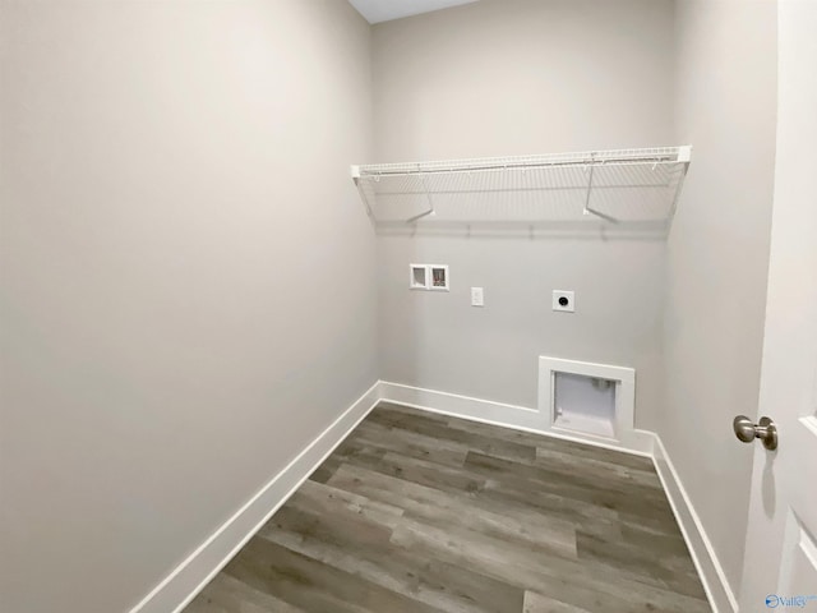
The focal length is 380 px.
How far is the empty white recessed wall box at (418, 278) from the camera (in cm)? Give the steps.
Opposite edges: (419, 264), (419, 289)
Physical size ≈ 16.9 cm
Size in the image = 289 − 264 = 25 px
Distance = focal length × physical size ÷ size in the image = 380 × 16.9 ÷ 25 = 256.9 cm
